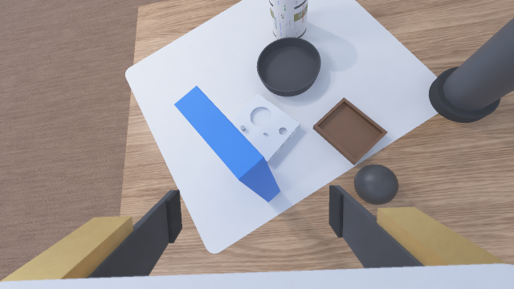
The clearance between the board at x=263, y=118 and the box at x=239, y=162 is 1.0 cm.
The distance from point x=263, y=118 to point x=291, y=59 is 12.8 cm.
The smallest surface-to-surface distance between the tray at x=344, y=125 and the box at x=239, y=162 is 11.1 cm.
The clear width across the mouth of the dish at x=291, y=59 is 10.7 cm.
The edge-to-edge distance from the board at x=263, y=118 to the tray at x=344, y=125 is 2.1 cm.
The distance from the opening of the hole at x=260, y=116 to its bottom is 0.7 cm.
